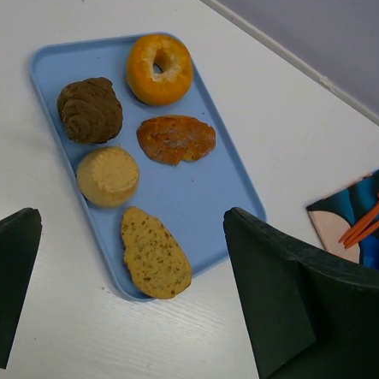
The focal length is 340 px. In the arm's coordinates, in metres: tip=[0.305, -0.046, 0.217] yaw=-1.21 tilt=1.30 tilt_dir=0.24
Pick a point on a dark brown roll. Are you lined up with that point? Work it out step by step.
Dark brown roll: pixel (90, 109)
Spot straight below the gripper: (56, 268)
Error right in the image ≈ 0.008 m
Error up in the image ≈ 0.139 m
Image right, in the arm's axes = (cos(yaw), sin(yaw)) = (cos(-1.21), sin(-1.21)) = (0.353, -0.936)
Image up, in the arm's axes = (-sin(yaw), cos(yaw)) = (0.936, 0.353)
Move = error right · image right + error up · image up = 0.008 · (0.353, -0.936) + 0.139 · (0.936, 0.353) = (0.133, 0.042) m
Target = tip + move = (0.305, -0.046) + (0.133, 0.042) = (0.438, -0.004) m
Distance to move = √(0.133² + 0.042²) = 0.139 m
Lined up (within 0.02 m)? 0.139 ≥ 0.02, so no
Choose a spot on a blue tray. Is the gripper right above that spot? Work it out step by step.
Blue tray: pixel (211, 200)
Spot straight below the gripper: (56, 268)
Error right in the image ≈ 0.180 m
Error up in the image ≈ 0.089 m
Image right, in the arm's axes = (cos(yaw), sin(yaw)) = (cos(-1.21), sin(-1.21)) = (0.353, -0.936)
Image up, in the arm's axes = (-sin(yaw), cos(yaw)) = (0.936, 0.353)
Move = error right · image right + error up · image up = 0.180 · (0.353, -0.936) + 0.089 · (0.936, 0.353) = (0.147, -0.137) m
Target = tip + move = (0.305, -0.046) + (0.147, -0.137) = (0.452, -0.183) m
Distance to move = √(0.147² + (-0.137)²) = 0.201 m
Lined up (within 0.02 m)? 0.201 ≥ 0.02, so no
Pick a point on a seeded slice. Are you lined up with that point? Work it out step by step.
Seeded slice: pixel (156, 253)
Spot straight below the gripper: (56, 268)
Error right in the image ≈ 0.095 m
Error up in the image ≈ 0.017 m
Image right, in the arm's axes = (cos(yaw), sin(yaw)) = (cos(-1.21), sin(-1.21)) = (0.353, -0.936)
Image up, in the arm's axes = (-sin(yaw), cos(yaw)) = (0.936, 0.353)
Move = error right · image right + error up · image up = 0.095 · (0.353, -0.936) + 0.017 · (0.936, 0.353) = (0.049, -0.083) m
Target = tip + move = (0.305, -0.046) + (0.049, -0.083) = (0.354, -0.129) m
Distance to move = √(0.049² + (-0.083)²) = 0.096 m
Lined up (within 0.02 m)? 0.096 ≥ 0.02, so no
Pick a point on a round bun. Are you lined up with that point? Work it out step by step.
Round bun: pixel (107, 176)
Spot straight below the gripper: (56, 268)
Error right in the image ≈ 0.034 m
Error up in the image ≈ 0.085 m
Image right, in the arm's axes = (cos(yaw), sin(yaw)) = (cos(-1.21), sin(-1.21)) = (0.353, -0.936)
Image up, in the arm's axes = (-sin(yaw), cos(yaw)) = (0.936, 0.353)
Move = error right · image right + error up · image up = 0.034 · (0.353, -0.936) + 0.085 · (0.936, 0.353) = (0.092, -0.002) m
Target = tip + move = (0.305, -0.046) + (0.092, -0.002) = (0.397, -0.048) m
Distance to move = √(0.092² + (-0.002)²) = 0.092 m
Lined up (within 0.02 m)? 0.092 ≥ 0.02, so no
